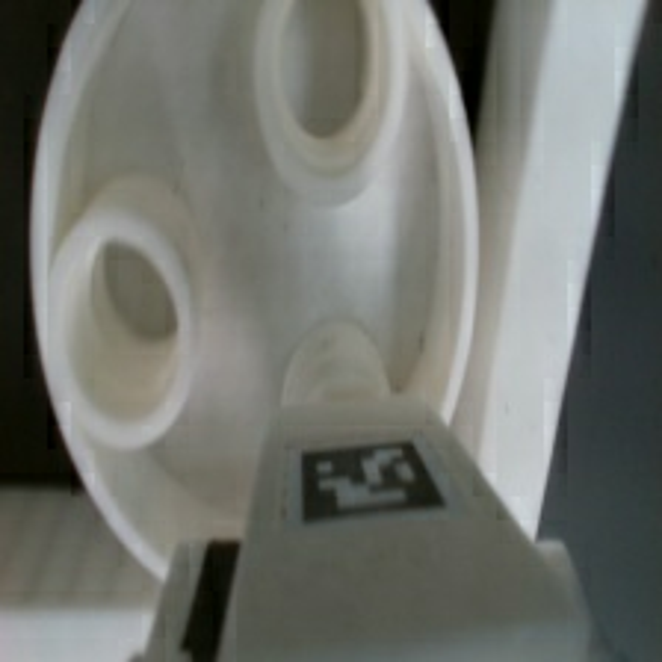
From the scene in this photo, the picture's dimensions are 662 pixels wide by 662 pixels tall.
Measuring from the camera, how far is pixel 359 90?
0.120m

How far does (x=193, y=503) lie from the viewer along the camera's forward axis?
13.6cm

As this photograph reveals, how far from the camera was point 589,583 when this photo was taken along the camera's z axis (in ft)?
0.587

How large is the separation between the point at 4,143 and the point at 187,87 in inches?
2.03

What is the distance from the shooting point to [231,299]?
0.421 feet

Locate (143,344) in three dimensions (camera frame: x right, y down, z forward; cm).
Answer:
(-5.3, 0.3, 12.8)

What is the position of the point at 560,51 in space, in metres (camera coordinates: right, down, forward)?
(0.049, -0.033, 0.102)

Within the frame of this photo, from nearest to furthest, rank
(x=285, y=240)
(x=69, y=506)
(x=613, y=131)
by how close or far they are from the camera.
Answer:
(x=613, y=131) → (x=285, y=240) → (x=69, y=506)

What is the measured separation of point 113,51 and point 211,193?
0.029 meters

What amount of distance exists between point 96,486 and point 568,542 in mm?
158

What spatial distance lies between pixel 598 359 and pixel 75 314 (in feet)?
0.515

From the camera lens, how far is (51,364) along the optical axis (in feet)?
0.354

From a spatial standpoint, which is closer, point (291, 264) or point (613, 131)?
point (613, 131)

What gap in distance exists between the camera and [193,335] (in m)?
0.118

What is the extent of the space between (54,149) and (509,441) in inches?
4.51

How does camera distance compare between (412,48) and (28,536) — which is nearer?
(412,48)

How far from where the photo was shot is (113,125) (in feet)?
0.377

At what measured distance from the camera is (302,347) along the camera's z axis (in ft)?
0.427

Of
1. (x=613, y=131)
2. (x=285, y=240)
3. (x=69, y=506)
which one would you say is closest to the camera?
(x=613, y=131)

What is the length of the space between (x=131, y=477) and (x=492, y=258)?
98mm

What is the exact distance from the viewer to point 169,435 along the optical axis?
5.25 inches

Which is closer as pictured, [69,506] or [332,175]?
[332,175]

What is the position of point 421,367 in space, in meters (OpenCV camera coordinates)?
(0.024, 0.007, 0.133)
